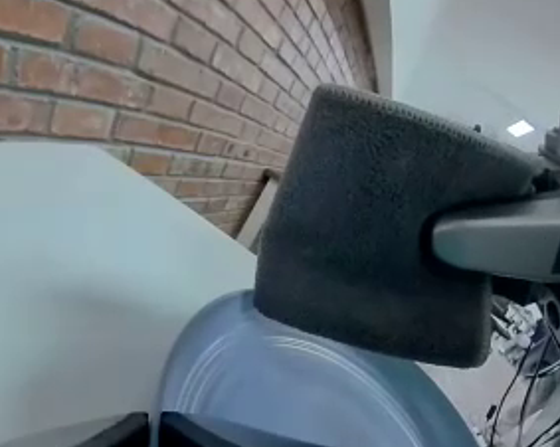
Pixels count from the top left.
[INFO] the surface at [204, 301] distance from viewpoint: 8.6 inches.
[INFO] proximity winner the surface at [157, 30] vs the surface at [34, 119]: The surface at [34, 119].
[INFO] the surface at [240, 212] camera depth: 45.3 inches.
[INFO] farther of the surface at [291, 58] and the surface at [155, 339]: The surface at [291, 58].
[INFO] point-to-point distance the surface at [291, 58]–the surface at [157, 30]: 20.5 inches.
